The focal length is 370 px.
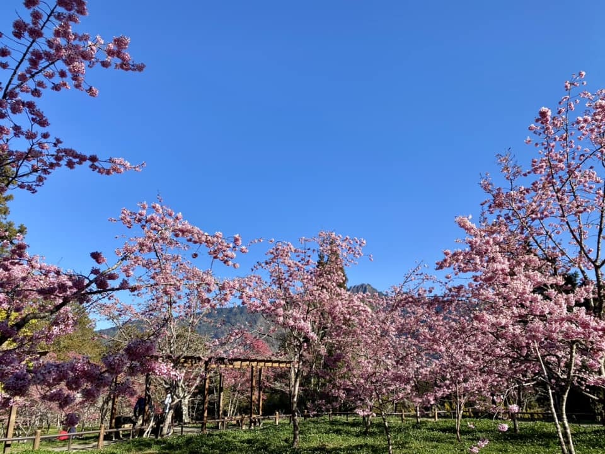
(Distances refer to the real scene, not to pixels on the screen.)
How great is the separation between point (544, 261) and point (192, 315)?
13.3 meters

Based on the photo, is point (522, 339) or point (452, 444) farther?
point (452, 444)

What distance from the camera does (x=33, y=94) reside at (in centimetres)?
518

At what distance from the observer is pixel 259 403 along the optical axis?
24.6 m

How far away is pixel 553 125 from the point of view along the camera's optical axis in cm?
830

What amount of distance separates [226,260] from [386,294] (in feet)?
38.5

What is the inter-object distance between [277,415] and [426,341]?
39.9 feet

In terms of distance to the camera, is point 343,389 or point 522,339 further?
point 343,389

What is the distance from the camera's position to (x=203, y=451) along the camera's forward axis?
12.9 meters

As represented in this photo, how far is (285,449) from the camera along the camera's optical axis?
12258 mm

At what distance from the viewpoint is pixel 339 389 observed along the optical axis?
18516mm

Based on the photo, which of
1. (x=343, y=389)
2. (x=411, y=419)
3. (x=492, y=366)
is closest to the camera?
(x=492, y=366)

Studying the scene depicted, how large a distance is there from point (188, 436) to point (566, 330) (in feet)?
48.9

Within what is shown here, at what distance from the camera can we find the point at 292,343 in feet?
44.4

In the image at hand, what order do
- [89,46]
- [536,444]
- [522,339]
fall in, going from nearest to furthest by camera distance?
1. [89,46]
2. [522,339]
3. [536,444]

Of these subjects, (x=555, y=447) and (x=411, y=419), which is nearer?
(x=555, y=447)

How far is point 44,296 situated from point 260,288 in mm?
8968

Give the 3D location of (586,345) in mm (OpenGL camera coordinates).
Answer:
(4700, -1956, -6062)

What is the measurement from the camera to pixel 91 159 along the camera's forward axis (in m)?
5.51

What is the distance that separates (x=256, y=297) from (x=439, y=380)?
1079 centimetres

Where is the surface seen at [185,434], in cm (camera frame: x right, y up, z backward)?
(-525, -933, -1645)

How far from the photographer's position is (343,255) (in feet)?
51.6

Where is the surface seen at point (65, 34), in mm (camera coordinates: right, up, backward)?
(-3100, 2514, -4797)
